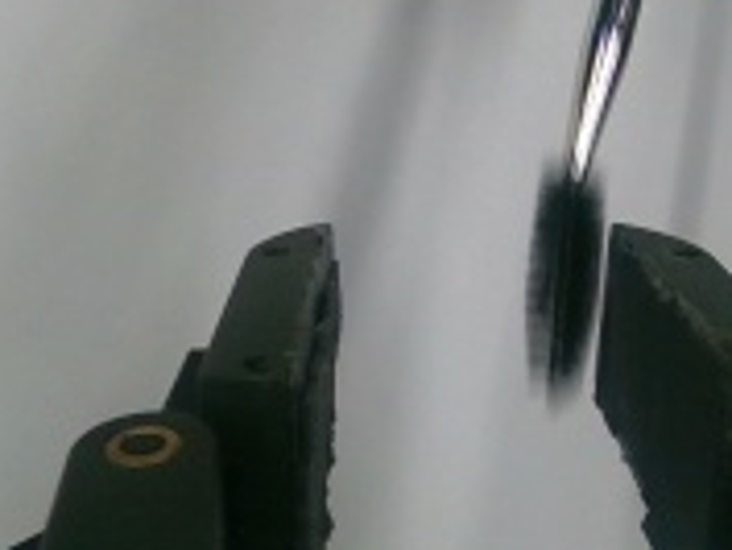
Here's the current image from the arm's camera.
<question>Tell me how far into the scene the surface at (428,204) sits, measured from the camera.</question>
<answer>0.193 m.</answer>
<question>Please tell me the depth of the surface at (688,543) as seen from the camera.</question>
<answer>0.082 m.</answer>
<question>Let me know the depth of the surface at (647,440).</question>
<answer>0.092 m.</answer>
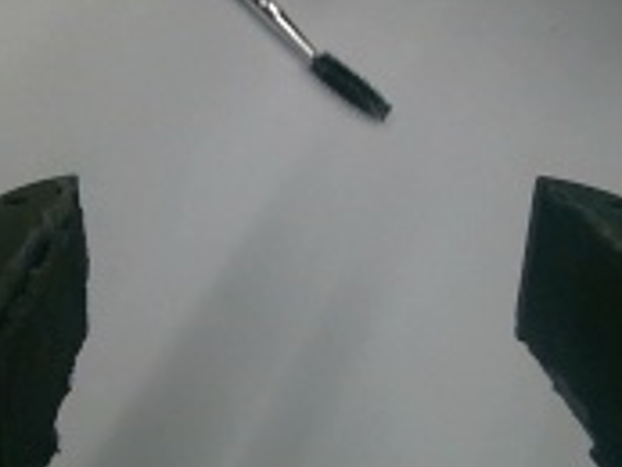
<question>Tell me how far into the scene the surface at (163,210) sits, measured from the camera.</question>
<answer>0.199 m.</answer>
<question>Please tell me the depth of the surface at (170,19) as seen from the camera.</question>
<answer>0.225 m.</answer>
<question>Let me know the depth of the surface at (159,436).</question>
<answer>0.176 m.</answer>
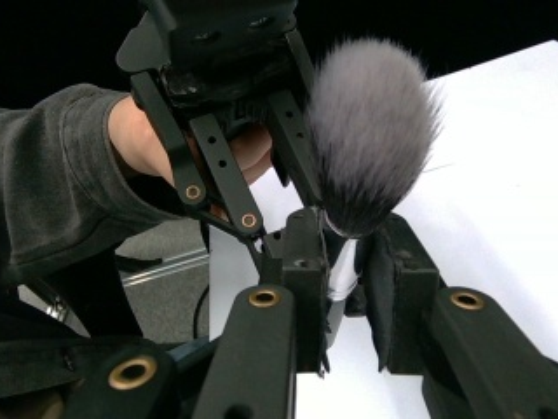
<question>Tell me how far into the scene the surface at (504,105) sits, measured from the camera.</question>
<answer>0.416 m.</answer>
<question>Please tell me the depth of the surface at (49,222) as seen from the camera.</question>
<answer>0.289 m.</answer>
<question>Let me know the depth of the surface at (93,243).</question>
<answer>0.297 m.</answer>
